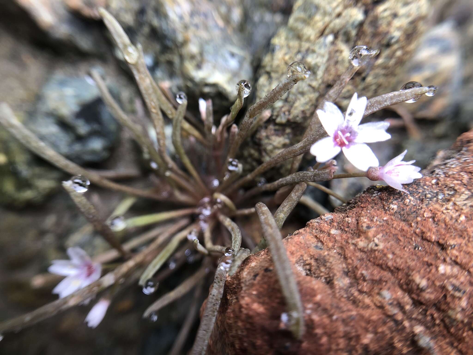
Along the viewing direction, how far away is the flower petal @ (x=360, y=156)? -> ~3.7cm
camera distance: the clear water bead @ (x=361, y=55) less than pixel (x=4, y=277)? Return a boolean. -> true
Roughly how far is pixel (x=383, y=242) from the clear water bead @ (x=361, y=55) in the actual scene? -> ~2.4cm
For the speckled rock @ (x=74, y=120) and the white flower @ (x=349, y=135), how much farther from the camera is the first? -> ~2.1cm
